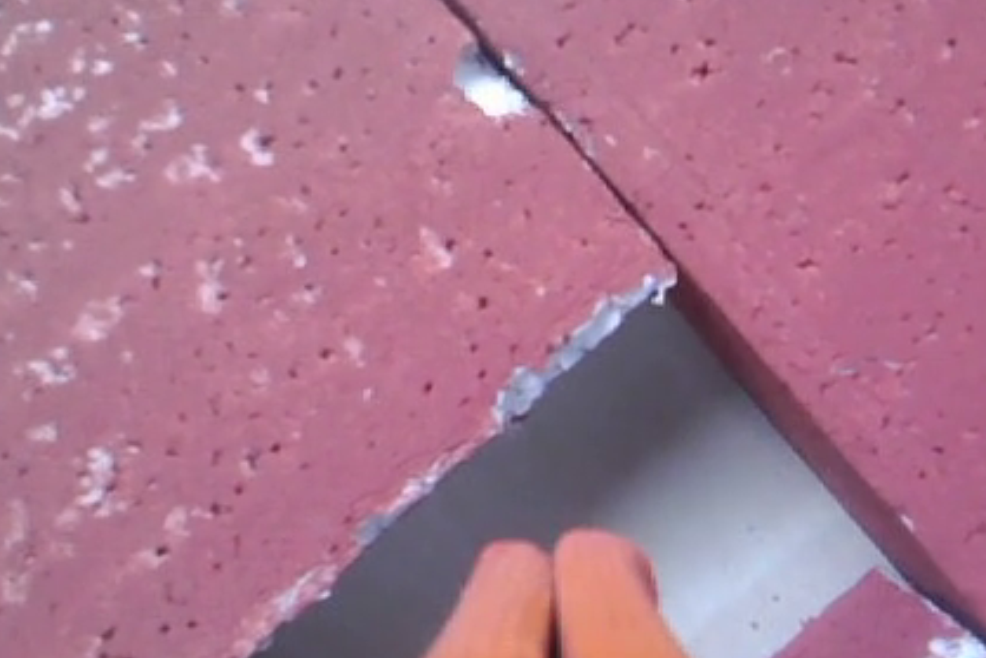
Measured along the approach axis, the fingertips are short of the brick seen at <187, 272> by 2.4 in.
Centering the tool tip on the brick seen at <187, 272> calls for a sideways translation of 2.1 in to the left.
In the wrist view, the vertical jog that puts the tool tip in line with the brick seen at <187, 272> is 0.8 in up.
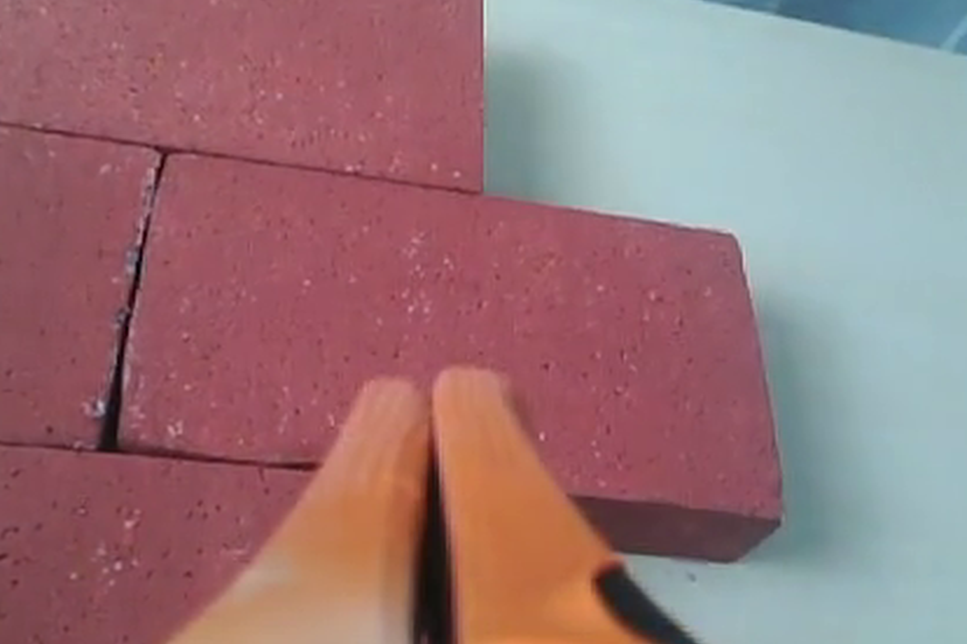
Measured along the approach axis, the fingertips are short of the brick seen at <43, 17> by 13.7 in.
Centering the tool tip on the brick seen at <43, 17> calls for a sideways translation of 6.0 in to the left.
